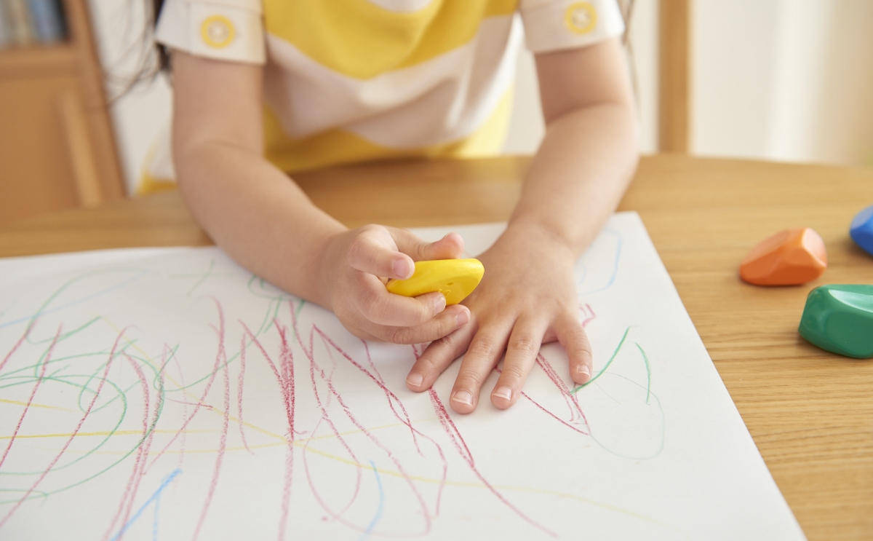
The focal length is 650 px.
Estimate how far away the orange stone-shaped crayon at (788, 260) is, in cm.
35.1
